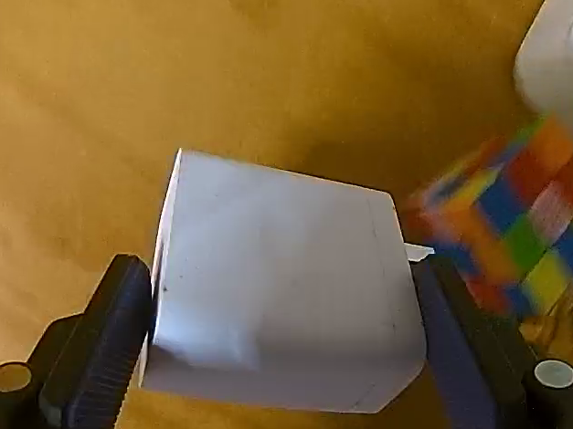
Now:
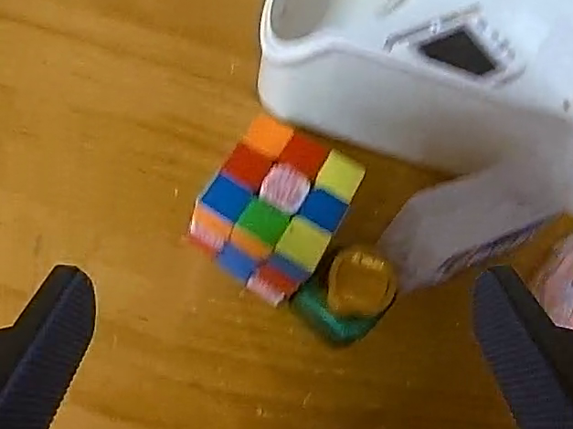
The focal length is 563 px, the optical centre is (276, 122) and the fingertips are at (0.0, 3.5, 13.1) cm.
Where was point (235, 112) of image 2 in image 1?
[490, 72]
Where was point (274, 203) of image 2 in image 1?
[538, 225]
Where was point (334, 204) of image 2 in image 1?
out of view
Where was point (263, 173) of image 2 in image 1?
[538, 189]
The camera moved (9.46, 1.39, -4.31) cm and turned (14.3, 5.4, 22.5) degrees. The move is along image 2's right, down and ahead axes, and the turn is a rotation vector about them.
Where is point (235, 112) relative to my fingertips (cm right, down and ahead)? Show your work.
Match in image 1: (490, 72)
Lens distortion: large, but it mostly cancels out here
Without the rotation = (490, 72) rotated by (-14.3, -5.4, -22.5) degrees = (424, 144)
Shift in x = 424 - 235 = 189 px
Pixels from centre = 424 - 276 = 148 px
Depth = (focal length × move right - pixels from centre × move ahead) / shift = (563 × 9.46 - 148 × (-4.31)) / 189 = (5325.98 - (-637.88)) / 189 = 5963.86 / 189 = 31.6 cm
Right of the camera = (x - centre x) × depth / focal length = (235 - 276) × 31.6 / 563 = -2.3 cm
Down from the camera = (y - centre y) × depth / focal length = (112 - 122) × 31.6 / 563 = -0.6 cm
From the fingertips = (right, down, depth) - fingertips = (-2.3, -0.6, 31.6) - (0.0, 3.5, 13.1) = (-2.3, -4.1, 18.5) cm
If I closed now, would that point be between the fingertips? no
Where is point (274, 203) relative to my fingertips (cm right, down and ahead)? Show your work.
Match in image 1: (538, 225)
Lens distortion: too large to triangulate
Estimated depth ≈ 22.3 cm
Right of the camera = (x - centre x) × depth / focal length = (274 - 276) × 22.3 / 563 = -0.1 cm
Down from the camera = (y - centre y) × depth / focal length = (203 - 122) × 22.3 / 563 = 3.2 cm
From the fingertips = (right, down, depth) - fingertips = (-0.1, 3.2, 22.3) - (0.0, 3.5, 13.1) = (-0.1, -0.3, 9.2) cm
If I closed now, would that point be between the fingertips? no
